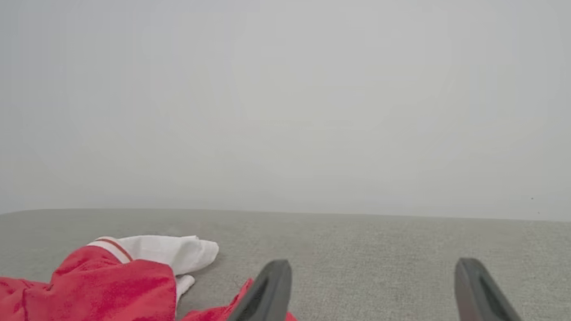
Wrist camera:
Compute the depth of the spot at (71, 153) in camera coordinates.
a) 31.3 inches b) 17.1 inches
a
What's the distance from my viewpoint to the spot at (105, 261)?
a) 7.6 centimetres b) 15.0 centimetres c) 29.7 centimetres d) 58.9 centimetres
c
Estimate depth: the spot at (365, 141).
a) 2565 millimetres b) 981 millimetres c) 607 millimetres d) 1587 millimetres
c
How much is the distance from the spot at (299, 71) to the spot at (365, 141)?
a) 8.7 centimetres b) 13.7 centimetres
b
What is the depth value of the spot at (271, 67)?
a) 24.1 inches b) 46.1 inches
a
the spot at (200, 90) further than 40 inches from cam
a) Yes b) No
b
